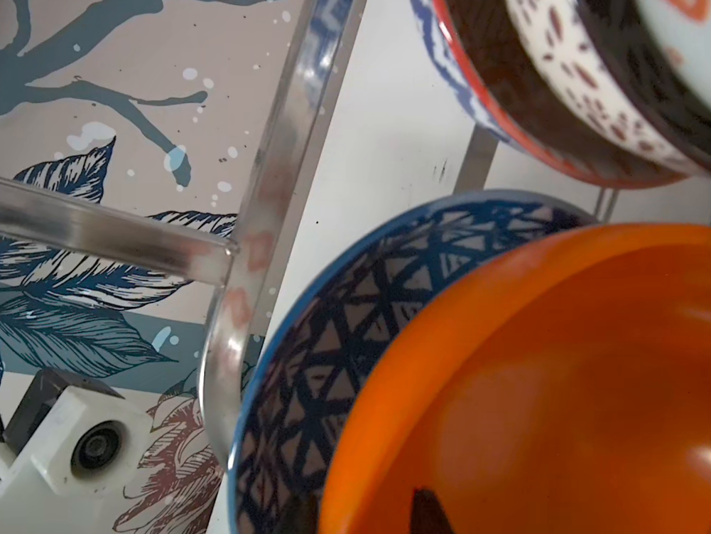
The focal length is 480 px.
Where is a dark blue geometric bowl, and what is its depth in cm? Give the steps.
Pixel: (293, 377)
Endpoints: (230, 483), (511, 190)
Span in pixels = √((511 − 230)² + (483 − 190)²) = 406 px
Physical span ≈ 8.3 cm
Depth = focal length × physical span ÷ span in pixels = 480 × 8.3 ÷ 406 = 9.8 cm
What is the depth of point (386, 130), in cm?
41.1
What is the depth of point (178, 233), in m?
0.136
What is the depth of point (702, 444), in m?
0.110
